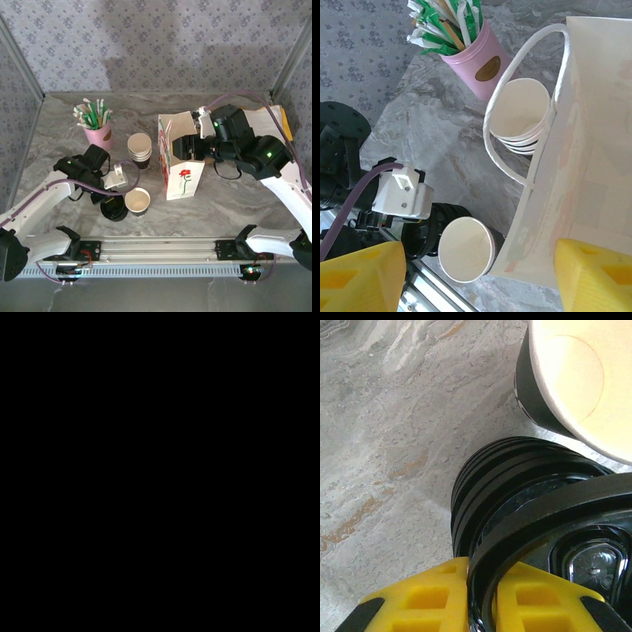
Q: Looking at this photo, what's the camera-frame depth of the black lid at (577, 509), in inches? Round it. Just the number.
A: 2
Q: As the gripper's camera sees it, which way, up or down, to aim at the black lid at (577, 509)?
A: up
